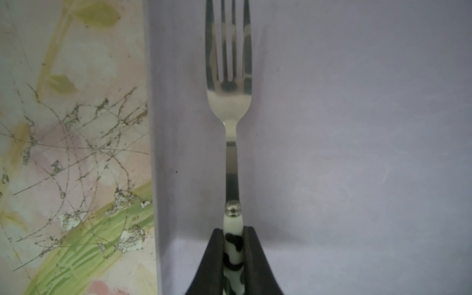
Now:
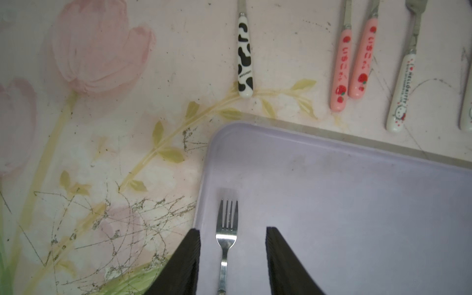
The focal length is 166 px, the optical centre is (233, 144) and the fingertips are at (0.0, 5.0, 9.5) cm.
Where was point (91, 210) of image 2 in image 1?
[12, 137]
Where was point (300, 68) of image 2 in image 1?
out of view
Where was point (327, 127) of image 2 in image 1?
out of view
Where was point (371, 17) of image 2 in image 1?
out of view
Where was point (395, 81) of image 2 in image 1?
out of view
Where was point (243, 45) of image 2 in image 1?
out of view
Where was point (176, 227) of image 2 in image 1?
[137, 143]
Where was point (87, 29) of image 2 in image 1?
out of view
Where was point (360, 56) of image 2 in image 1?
out of view
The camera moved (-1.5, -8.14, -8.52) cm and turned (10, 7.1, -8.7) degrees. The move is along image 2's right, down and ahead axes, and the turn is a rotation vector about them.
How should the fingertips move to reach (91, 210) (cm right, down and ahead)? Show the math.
Match in image 1: (12, 137)
Lens distortion: small
Corrected for the turn = (12, 137) rotated by (-10, -7.1, 8.7) degrees = (-51, 126)
Parallax in x = -51 - 91 = -142 px
Pixels from centre = -51 - 233 = -284 px
Depth = (focal length · move right - pixels from centre · move ahead) / parallax = (166 · (-1.5) - (-284) · (-8.52)) / (-142) = (-249 - 2419.68) / (-142) = -2668.68 / (-142) = 18.8 cm
Right of the camera ≈ -16.2 cm
Down from the camera ≈ 7.1 cm
Offset = (right, down, depth) - fingertips = (-16.2, 7.1, 18.8) - (0.0, 5.0, 9.5) = (-16.2, 2.1, 9.3) cm
Between the fingers? no
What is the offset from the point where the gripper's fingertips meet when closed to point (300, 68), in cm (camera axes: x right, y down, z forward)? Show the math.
Match in image 1: out of view, so can't triangulate
Depth ≈ 18.9 cm
Right of the camera ≈ 7.6 cm
Down from the camera ≈ -8.0 cm
Offset = (right, down, depth) - fingertips = (7.6, -8.0, 18.9) - (0.0, 5.0, 9.5) = (7.6, -13.0, 9.4) cm
Between the fingers? no
